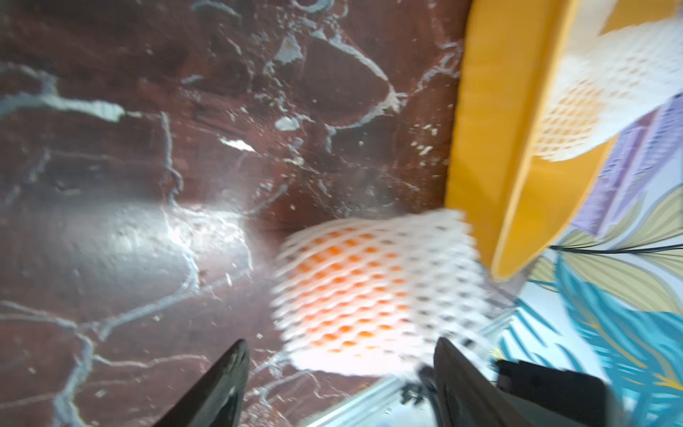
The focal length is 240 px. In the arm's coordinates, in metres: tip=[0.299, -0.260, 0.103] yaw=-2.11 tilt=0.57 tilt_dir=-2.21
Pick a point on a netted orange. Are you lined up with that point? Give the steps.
Netted orange: at (369, 292)
Spot straight below the gripper: (305, 292)
Error right in the picture ~ 0.023 m
Error up in the picture ~ 0.004 m
Picture right, in the arm's axes = (cos(yaw), sin(yaw)) = (cos(-2.11), sin(-2.11)) = (-0.513, -0.858)
Picture up, in the arm's axes = (-sin(yaw), cos(yaw)) = (0.858, -0.513)
Move = error right * picture right + error up * picture up = 0.023 * (-0.513, -0.858) + 0.004 * (0.858, -0.513) = (-0.008, -0.022) m
Goal = tip + move = (0.299, -0.260) + (-0.008, -0.022) = (0.291, -0.282) m
Distance to move = sqrt((-0.008)**2 + (-0.022)**2) = 0.023 m
Lined up (within 0.02 m)? 0.023 >= 0.02, so no
